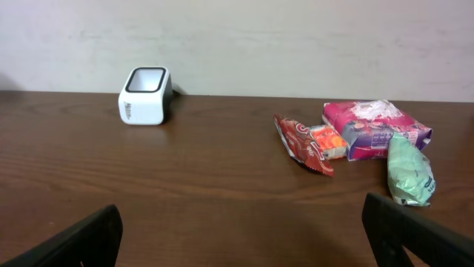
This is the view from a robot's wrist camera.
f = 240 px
**How far is the white barcode scanner from where the picture was taken? [mm] A rough figure will do. Just the number.**
454

**Right or left: which way to slide the gripper toward the red-orange packet seen at x=305, y=151?**
right

**To get my fingers lined up with the pale green packet seen at x=412, y=184, which way and how far do I move sideways? [mm] A rough figure will do. Just the number. Use signs: + is right.**
+213

**Tell me how much farther the gripper must advance to line up with the pale green packet seen at x=412, y=184. [mm] A rough figure will do. Just the number.**
165

**Should the hand be moved left or right to match up with the white barcode scanner?**
left

**How much more forward travel do the fingers need to be level with the red-orange packet seen at x=305, y=151? [mm] A rough figure will do. Just the number.**
247

